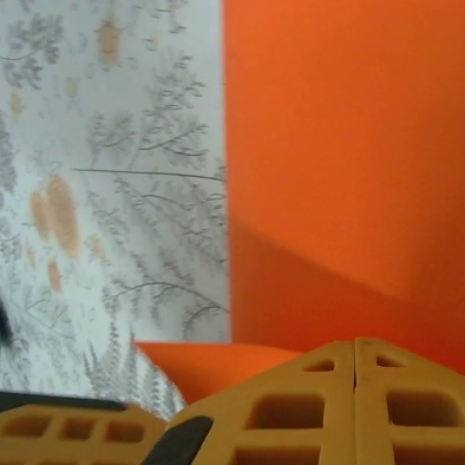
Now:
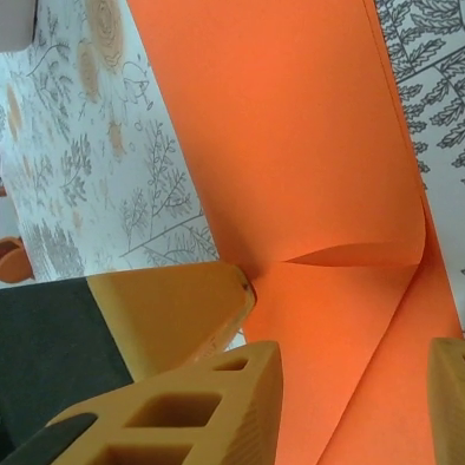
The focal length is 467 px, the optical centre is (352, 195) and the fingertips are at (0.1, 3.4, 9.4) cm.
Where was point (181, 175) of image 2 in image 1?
[200, 125]
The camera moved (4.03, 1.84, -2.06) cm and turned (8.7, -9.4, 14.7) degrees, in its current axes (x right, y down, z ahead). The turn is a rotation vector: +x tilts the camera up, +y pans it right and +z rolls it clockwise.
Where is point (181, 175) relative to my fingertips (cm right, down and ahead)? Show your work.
In image 1: (200, 125)
Lens distortion: small
Without the rotation = (200, 125) rotated by (-8.7, 9.4, -14.7) degrees = (278, 227)
Shift in x = 278 - 181 = 97 px
Pixels from centre = 278 - 352 = -74 px
Depth = (focal length * move right - pixels from centre * move ahead) / shift = (467 * 4.03 - (-74) * (-2.06)) / 97 = (1882.01 - 152.44) / 97 = 1729.57 / 97 = 17.8 cm
Right of the camera = (x - centre x) * depth / focal length = (181 - 352) * 17.8 / 467 = -6.5 cm
Down from the camera = (y - centre y) * depth / focal length = (175 - 195) * 17.8 / 467 = -0.8 cm
From the fingertips = (right, down, depth) - fingertips = (-6.5, -0.8, 17.8) - (0.1, 3.4, 9.4) = (-6.6, -4.2, 8.4) cm
Would closing now pinch that exact spot? no
